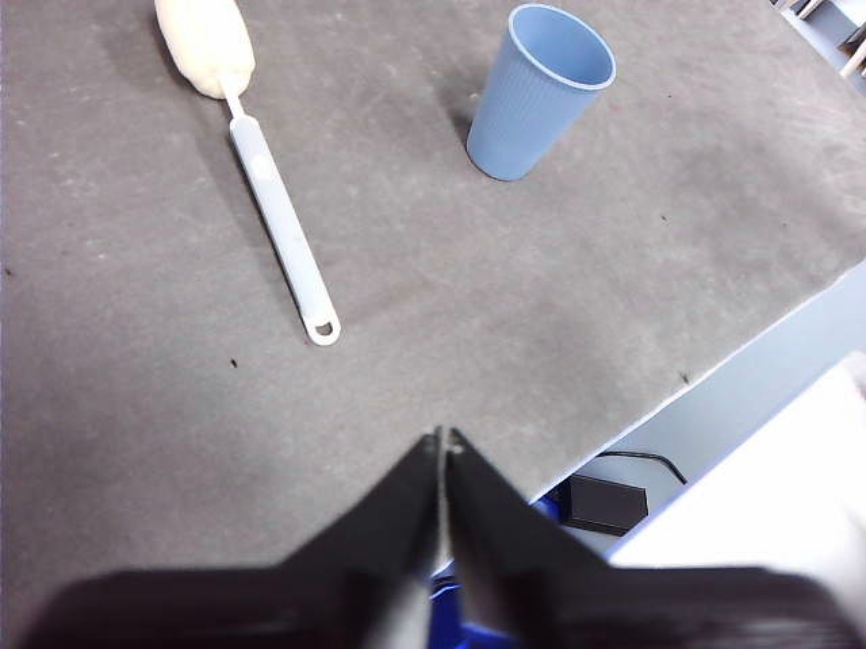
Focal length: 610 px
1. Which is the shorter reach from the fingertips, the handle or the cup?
the handle
